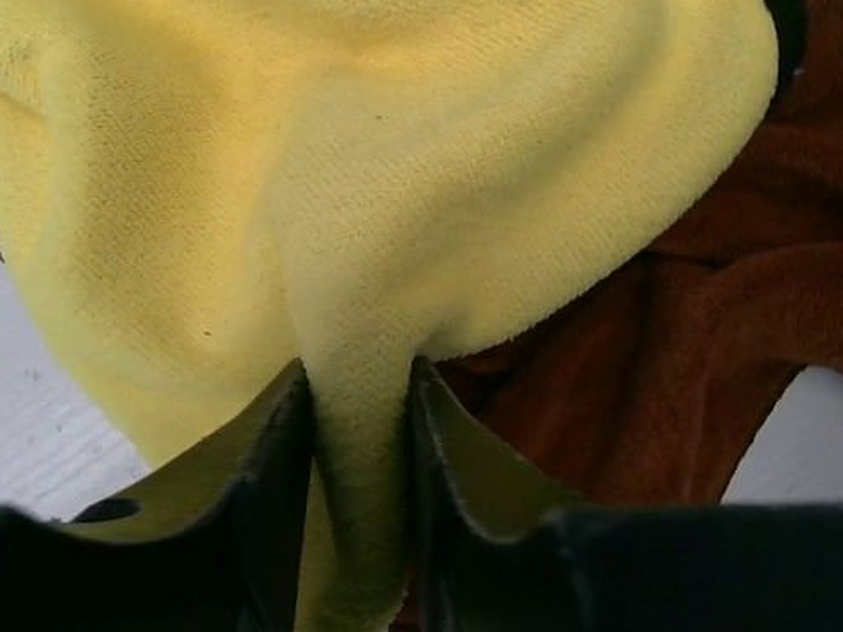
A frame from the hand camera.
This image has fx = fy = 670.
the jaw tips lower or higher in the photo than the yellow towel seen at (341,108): lower
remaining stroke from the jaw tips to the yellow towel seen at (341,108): 4.1 cm
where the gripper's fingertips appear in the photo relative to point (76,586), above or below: above
